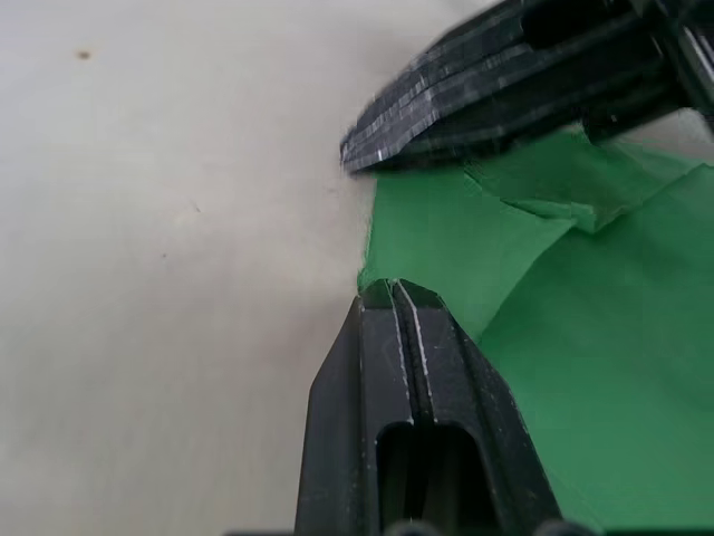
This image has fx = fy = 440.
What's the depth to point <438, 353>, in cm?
approximately 6.7 cm
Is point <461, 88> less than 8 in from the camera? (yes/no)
yes
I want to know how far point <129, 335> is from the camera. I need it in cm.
approximately 9.7 cm
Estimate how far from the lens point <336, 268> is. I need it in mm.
approximately 110 mm
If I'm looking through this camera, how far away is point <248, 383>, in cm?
approximately 9.0 cm
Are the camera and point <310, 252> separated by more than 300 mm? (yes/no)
no
